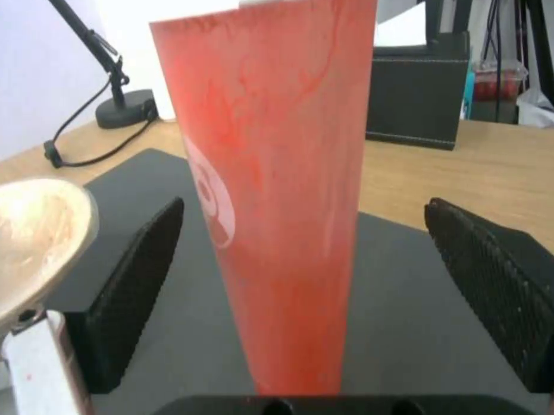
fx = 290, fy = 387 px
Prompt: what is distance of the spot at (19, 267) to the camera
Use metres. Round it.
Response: About 0.26 m.

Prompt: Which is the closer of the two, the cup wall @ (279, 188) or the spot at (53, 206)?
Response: The closer one is the cup wall @ (279, 188).

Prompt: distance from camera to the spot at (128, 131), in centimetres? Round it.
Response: It's about 60 cm away.

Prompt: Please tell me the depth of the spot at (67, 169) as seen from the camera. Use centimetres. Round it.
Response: It's 48 cm away.

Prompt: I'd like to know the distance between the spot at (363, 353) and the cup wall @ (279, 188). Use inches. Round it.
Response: Somewhere around 6 in.

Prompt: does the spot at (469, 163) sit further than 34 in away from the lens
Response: nope

